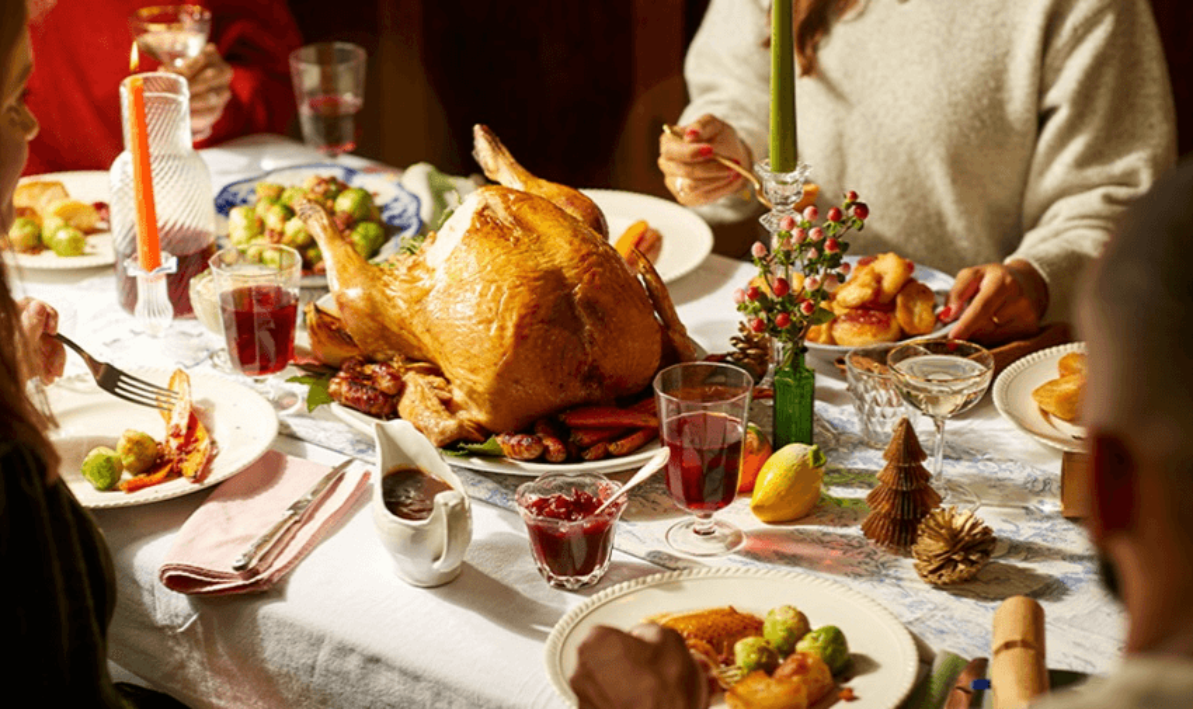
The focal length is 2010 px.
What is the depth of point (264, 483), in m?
1.90
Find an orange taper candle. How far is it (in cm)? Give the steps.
Pixel: (142, 180)
Edges: (134, 76), (150, 270)
Apparent span = √((150 - 134)² + (270 - 76)²) = 195 px
Physical span ≈ 20.6 cm
Distance from the camera = focal length × physical span / apparent span = 2010 × 20.6 / 195 = 212.3 cm
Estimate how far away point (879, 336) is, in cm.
211.7
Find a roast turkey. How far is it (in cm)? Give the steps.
Pixel: (505, 309)
Edges: (331, 289), (682, 326)
Apparent span = √((682 - 331)² + (326 - 289)²) = 353 px
Physical span ≈ 34.2 cm
Distance from the camera = focal length × physical span / apparent span = 2010 × 34.2 / 353 = 194.7 cm
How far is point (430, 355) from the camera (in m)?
2.03
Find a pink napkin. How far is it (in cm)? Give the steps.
Pixel: (251, 521)
Edges: (162, 580), (367, 471)
Apparent span = √((367 - 162)² + (580 - 471)²) = 232 px
Physical span ≈ 21.1 cm
Distance from the camera = focal length × physical span / apparent span = 2010 × 21.1 / 232 = 182.8 cm
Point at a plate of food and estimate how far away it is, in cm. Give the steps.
Pixel: (117, 417)
Edges: (55, 445), (277, 428)
Apparent span = √((277 - 55)² + (445 - 428)²) = 223 px
Physical span ≈ 22.0 cm
Distance from the camera = focal length × physical span / apparent span = 2010 × 22.0 / 223 = 198.3 cm
